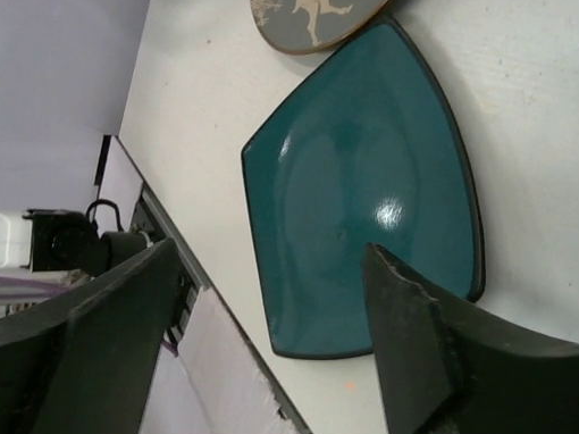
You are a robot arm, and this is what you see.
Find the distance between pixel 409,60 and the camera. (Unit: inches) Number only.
9.3
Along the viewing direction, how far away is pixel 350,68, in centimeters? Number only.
27.4
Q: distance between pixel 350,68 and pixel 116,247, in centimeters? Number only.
36.4
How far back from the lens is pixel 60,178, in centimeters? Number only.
77.5
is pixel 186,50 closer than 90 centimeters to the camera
yes
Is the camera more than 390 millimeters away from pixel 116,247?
yes
